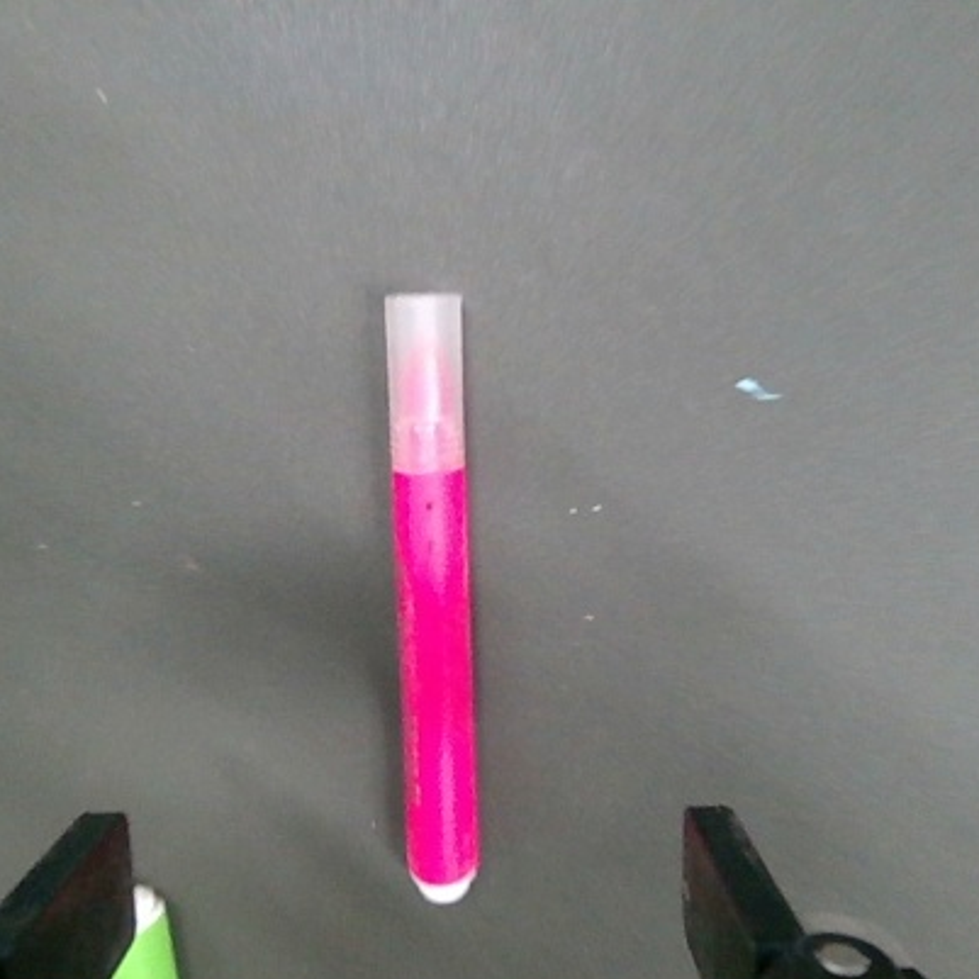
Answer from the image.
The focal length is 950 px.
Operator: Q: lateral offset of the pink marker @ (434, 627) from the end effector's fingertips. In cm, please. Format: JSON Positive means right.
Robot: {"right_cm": 0.3}
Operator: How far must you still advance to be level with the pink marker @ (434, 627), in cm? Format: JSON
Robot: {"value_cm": 3.0}
